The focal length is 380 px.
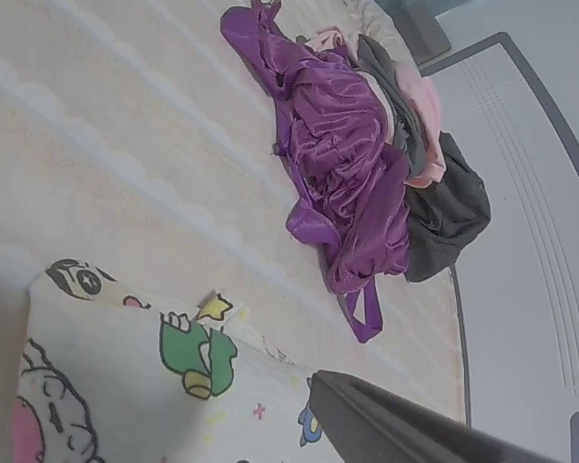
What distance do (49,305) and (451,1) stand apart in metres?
1.902

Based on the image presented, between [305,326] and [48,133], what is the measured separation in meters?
0.237

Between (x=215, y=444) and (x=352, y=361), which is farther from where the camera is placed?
(x=352, y=361)

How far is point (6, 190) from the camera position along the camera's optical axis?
0.395 feet

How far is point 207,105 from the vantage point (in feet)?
0.872

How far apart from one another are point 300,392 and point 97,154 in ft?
0.554

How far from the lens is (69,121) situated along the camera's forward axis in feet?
0.512

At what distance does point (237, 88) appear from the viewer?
0.318 meters

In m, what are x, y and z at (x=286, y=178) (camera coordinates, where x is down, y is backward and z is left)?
(-0.047, -0.348, 0.001)

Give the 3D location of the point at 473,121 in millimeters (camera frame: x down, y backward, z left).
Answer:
(-326, -1214, -601)

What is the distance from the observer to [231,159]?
0.273 m

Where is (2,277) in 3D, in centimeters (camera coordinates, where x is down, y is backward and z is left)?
(2.0, -11.3, 10.3)

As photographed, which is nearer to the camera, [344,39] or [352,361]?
[352,361]

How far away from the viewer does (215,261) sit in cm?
23.0

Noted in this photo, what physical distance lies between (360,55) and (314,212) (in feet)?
0.962

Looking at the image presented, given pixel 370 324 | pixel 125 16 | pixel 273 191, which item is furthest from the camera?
pixel 370 324

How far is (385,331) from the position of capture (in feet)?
1.600

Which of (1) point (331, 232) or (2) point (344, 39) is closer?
(1) point (331, 232)

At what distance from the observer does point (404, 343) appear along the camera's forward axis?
1.846 feet

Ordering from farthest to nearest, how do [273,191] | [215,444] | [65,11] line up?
[273,191] > [65,11] > [215,444]

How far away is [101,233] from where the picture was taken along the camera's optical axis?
0.524 ft

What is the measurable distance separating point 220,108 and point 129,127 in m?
0.105

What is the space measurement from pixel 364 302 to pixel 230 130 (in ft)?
0.832
